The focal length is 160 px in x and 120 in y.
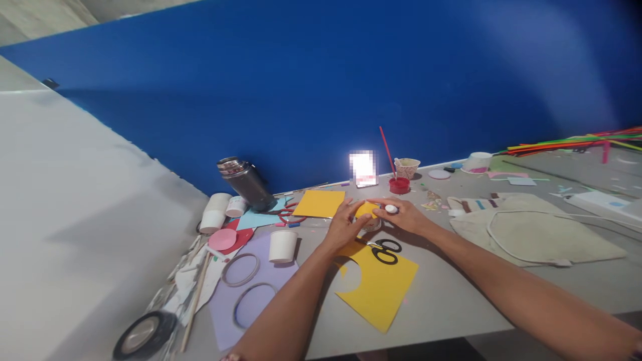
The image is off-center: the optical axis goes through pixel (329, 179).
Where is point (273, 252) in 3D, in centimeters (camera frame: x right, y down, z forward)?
(-12.7, 21.8, 35.6)

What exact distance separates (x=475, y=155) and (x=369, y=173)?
0.330 meters

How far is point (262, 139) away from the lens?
1.051m

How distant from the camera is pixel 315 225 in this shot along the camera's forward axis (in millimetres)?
451

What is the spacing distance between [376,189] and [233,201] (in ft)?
1.621

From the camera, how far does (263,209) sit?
1.772ft

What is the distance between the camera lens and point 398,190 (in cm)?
50.1

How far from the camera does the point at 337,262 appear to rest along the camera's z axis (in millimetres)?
343

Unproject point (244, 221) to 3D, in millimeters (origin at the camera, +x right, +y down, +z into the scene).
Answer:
(-275, 181, 511)

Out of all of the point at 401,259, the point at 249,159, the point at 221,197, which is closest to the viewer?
the point at 401,259

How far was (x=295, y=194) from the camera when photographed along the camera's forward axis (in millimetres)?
604

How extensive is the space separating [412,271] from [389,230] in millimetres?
113

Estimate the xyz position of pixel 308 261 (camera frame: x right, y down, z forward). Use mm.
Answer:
(-40, 200, 291)

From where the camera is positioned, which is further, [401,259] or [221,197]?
[221,197]

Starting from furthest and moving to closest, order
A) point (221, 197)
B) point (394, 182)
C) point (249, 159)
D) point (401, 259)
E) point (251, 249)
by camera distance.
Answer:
1. point (249, 159)
2. point (221, 197)
3. point (394, 182)
4. point (251, 249)
5. point (401, 259)

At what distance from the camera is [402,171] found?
53.6 cm

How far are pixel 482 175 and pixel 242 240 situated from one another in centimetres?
77.9

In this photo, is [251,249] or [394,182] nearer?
[251,249]

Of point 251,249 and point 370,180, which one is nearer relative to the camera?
point 251,249

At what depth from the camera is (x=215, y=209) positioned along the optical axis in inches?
20.57

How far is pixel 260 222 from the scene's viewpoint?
49.7cm

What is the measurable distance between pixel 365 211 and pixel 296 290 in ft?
0.752

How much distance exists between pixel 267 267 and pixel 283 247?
76 millimetres
